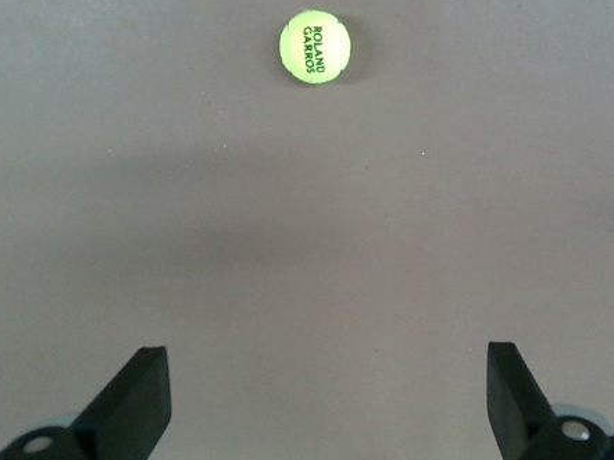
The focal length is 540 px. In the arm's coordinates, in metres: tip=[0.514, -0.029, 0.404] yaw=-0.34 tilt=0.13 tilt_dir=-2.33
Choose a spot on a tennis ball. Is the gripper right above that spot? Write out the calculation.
Tennis ball: at (316, 46)
Spot straight below the gripper: (376, 131)
Error right in the picture ≈ -0.052 m
Error up in the picture ≈ 0.090 m
Picture right, in the arm's axes = (cos(yaw), sin(yaw)) = (cos(-0.34), sin(-0.34)) = (0.943, -0.333)
Picture up, in the arm's axes = (-sin(yaw), cos(yaw)) = (0.333, 0.943)
Move = error right × picture right + error up × picture up = -0.052 × (0.943, -0.333) + 0.090 × (0.333, 0.943) = (-0.019, 0.102) m
Goal = tip + move = (0.514, -0.029) + (-0.019, 0.102) = (0.495, 0.073) m
Length of the move = √((-0.019)² + 0.102²) = 0.104 m
Lined up (within 0.02 m)? 0.104 ≥ 0.02, so no
